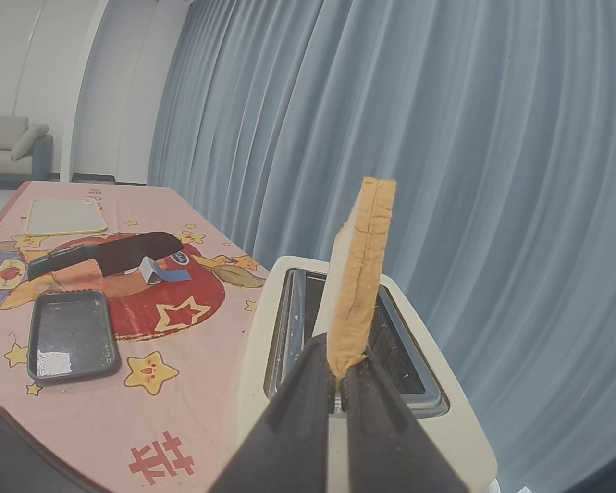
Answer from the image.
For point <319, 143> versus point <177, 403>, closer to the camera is point <177, 403>.
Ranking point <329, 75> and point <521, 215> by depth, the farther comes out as point <329, 75>.
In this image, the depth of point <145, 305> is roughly 34.5 centimeters.
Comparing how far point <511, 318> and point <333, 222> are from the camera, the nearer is point <511, 318>.
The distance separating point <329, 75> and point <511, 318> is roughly 111.8 centimeters.
